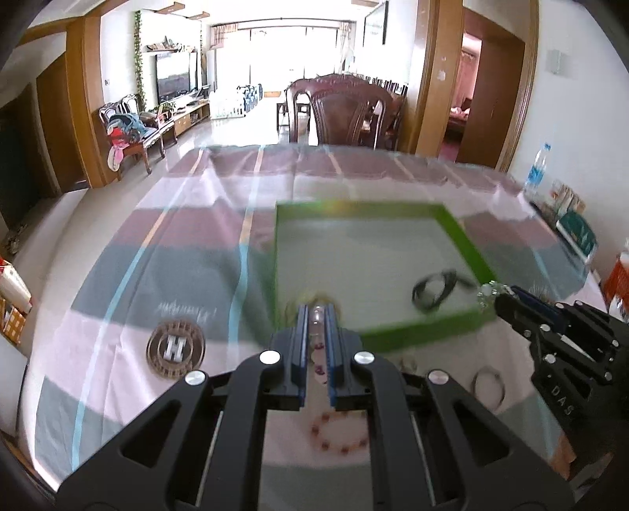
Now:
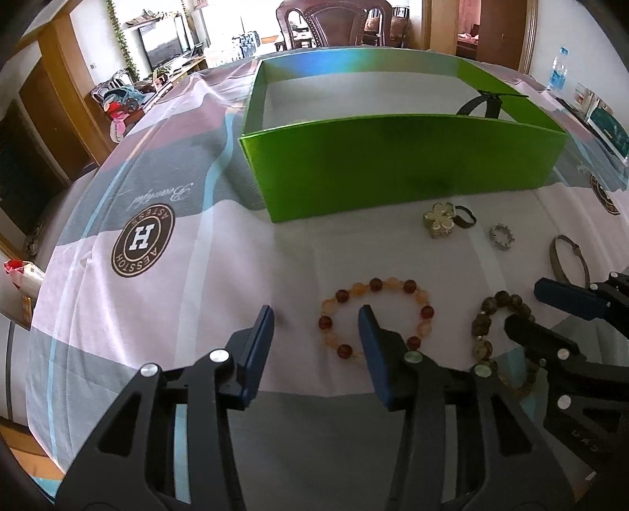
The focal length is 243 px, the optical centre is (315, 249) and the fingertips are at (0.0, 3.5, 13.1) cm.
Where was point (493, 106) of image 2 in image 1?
[449, 285]
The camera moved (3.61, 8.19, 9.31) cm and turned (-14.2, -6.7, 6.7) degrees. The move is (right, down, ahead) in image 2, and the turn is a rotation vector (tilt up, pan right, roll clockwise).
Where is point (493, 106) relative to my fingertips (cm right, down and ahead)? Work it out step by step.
Same point in image 1: (449, 285)
Lens distortion: too large to triangulate
Depth ≈ 13.4 cm
Right of the camera ≈ 15.0 cm
Down from the camera ≈ -12.0 cm
Offset = (right, down, depth) - fingertips = (15.0, -12.0, 13.4) - (0.0, 3.5, 13.1) = (15.0, -15.5, 0.3) cm
Between the fingers? no
